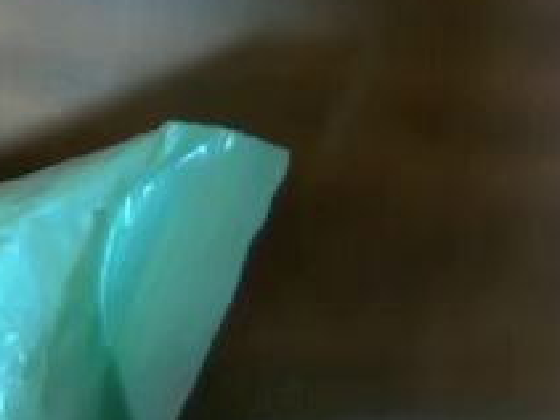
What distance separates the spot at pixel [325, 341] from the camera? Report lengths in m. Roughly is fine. Roughly 0.10 meters.
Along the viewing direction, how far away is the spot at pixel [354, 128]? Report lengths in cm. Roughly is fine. Roughly 9 centimeters.
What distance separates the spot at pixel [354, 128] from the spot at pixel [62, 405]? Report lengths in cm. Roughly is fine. Roughly 4 centimeters.
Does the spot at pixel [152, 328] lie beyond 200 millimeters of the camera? Nope.
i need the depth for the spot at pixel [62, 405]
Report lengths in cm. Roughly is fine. Roughly 7 centimeters.
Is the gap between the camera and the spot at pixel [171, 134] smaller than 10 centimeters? Yep.
